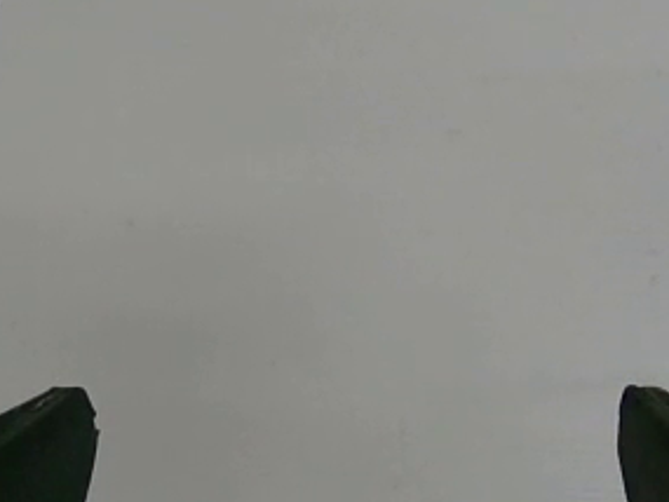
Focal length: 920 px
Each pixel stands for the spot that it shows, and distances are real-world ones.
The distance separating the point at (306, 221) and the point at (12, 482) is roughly 305 mm.
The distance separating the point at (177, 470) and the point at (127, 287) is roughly 89 mm.
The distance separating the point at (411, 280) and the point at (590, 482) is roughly 114 mm.
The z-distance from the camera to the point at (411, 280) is 400 mm.
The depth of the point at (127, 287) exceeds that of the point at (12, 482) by 297 mm.
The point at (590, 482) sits 348 mm from the camera.
